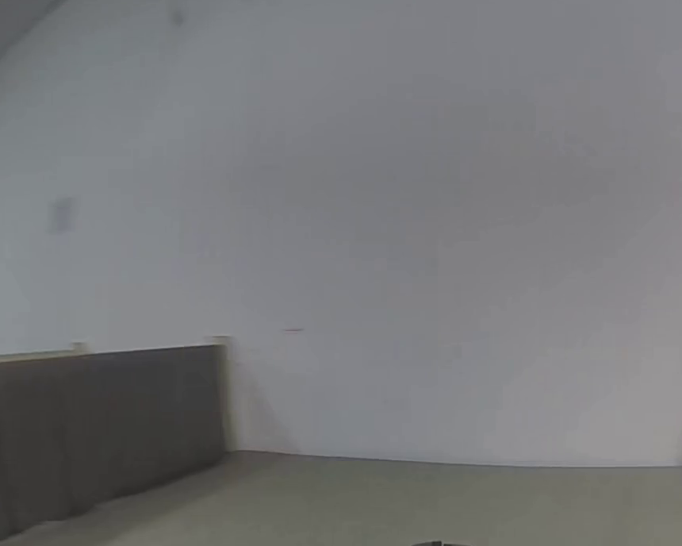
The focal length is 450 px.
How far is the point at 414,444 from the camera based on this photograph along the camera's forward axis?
122.0 cm

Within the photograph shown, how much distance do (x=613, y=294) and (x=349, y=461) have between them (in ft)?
2.938

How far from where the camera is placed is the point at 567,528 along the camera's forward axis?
0.651 metres

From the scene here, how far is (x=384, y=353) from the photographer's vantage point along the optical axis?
4.226 ft

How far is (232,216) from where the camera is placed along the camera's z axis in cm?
156.6

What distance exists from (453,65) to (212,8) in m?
1.151

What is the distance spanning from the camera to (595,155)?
43.58 inches

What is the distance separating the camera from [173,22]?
6.151 feet

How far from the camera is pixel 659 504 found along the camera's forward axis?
0.677m

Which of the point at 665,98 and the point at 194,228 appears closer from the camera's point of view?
the point at 665,98

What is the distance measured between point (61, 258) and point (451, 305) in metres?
1.853

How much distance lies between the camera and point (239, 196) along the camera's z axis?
1.566 metres

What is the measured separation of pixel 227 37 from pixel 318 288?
113.9cm

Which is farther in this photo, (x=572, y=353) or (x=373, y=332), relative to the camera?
(x=373, y=332)

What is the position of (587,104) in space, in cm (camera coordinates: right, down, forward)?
(67.7, -52.2, 113.3)

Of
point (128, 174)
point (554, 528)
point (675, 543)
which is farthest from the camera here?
point (128, 174)

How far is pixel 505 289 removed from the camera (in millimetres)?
1167

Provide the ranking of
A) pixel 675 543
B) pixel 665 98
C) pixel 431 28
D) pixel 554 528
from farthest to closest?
pixel 431 28, pixel 665 98, pixel 554 528, pixel 675 543

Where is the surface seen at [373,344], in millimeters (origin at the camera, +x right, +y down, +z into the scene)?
(94, 208, 1304)

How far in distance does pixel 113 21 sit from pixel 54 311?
1523mm

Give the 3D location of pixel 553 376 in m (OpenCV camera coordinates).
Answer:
(0.565, 0.267, 1.084)

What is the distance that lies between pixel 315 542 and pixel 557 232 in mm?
972

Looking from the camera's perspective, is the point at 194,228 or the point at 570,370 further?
the point at 194,228
